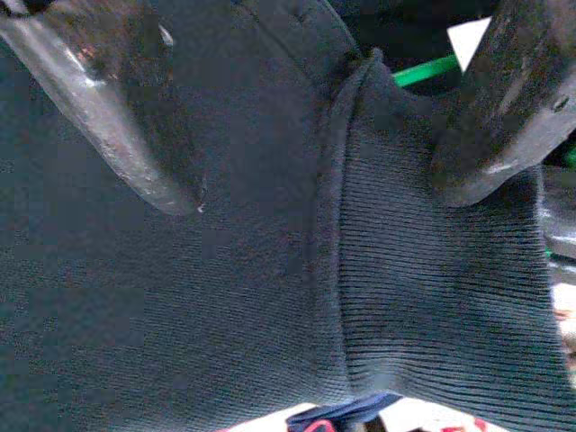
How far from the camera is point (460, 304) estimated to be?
0.091 meters

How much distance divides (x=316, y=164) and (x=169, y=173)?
0.051 m

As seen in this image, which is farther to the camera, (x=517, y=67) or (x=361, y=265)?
(x=361, y=265)

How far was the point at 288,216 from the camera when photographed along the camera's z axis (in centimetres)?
11.3

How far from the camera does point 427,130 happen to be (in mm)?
105

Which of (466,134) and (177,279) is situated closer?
(466,134)

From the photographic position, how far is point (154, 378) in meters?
0.106

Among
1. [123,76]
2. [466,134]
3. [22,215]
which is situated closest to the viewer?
[123,76]

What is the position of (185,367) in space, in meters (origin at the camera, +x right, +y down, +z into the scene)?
(-0.030, 0.042, 0.103)

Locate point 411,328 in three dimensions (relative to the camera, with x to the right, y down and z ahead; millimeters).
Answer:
(31, 26, 89)

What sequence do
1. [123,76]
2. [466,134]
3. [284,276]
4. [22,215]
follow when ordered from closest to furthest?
[123,76] < [466,134] < [284,276] < [22,215]

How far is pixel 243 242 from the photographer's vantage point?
11.6 cm

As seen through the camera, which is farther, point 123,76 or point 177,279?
point 177,279

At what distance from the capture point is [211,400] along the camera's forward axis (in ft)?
0.321

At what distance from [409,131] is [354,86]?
0.126 feet

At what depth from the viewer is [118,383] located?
10.9cm

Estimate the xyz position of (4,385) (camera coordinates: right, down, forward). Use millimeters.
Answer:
(-92, 52, 114)

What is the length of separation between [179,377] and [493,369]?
0.083 m

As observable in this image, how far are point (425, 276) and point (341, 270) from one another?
0.076ft

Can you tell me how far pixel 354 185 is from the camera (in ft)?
0.331

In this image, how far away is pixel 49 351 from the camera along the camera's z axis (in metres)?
0.118

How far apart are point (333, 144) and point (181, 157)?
0.049 m

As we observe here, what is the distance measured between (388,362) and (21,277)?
0.131 metres
